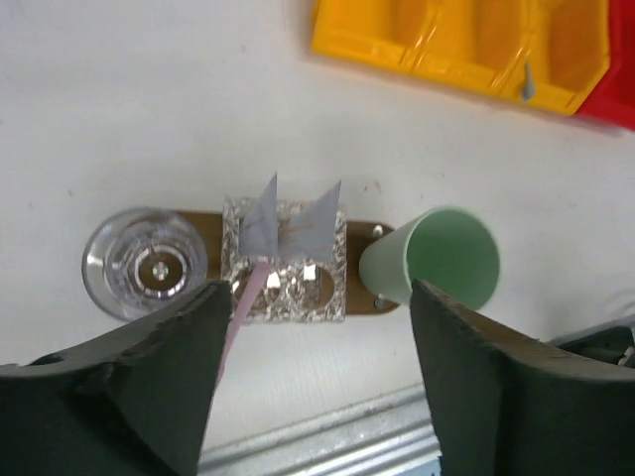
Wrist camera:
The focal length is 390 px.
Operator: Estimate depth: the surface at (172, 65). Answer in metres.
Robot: Roughly 0.408 metres from the viewpoint.
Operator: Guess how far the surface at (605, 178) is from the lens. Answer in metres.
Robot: I'd say 0.552 metres.
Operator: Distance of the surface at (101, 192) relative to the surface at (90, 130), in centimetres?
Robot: I get 6.4 centimetres.
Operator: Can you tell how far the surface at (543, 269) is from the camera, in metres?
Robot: Roughly 0.506 metres from the viewpoint.
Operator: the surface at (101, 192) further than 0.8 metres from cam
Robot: no
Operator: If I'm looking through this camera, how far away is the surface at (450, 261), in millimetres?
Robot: Roughly 355 millimetres.
